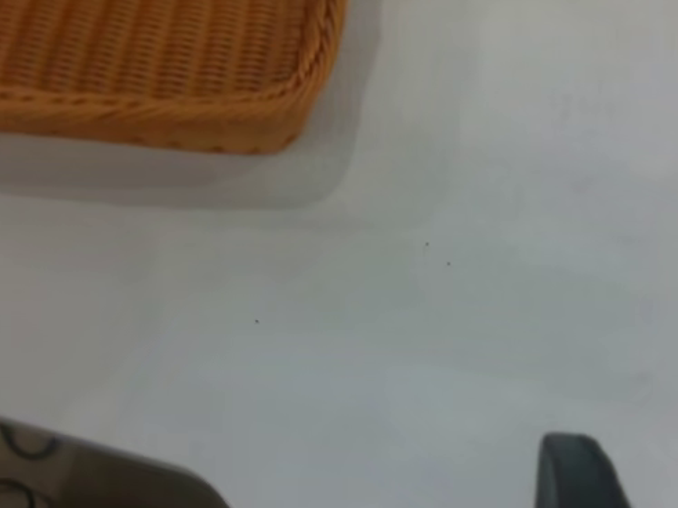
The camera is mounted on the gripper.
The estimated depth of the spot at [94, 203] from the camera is 19.4 inches.
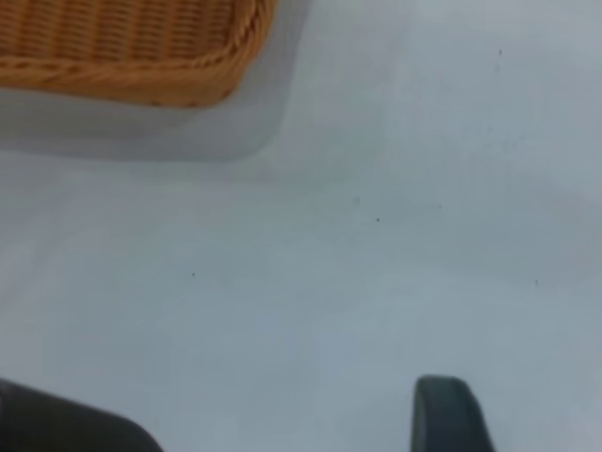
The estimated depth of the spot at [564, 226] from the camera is 17.9 inches.
